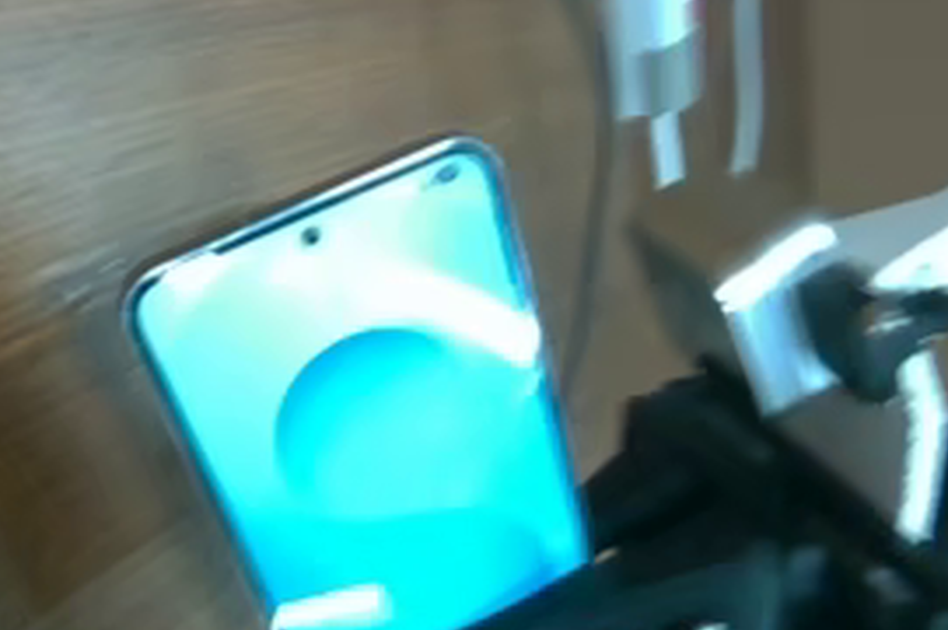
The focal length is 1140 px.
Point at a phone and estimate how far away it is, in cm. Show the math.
Position in the image: (334, 330)
Opposite edges: (240, 550), (553, 410)
Apparent size = √((553 − 240)² + (550 − 410)²) = 343 px
Real size ≈ 6.7 cm
Distance = focal length × real size / apparent size = 1140 × 6.7 / 343 = 22.3 cm
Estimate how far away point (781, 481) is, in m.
0.24
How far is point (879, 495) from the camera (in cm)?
23.3
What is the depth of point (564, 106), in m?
0.46
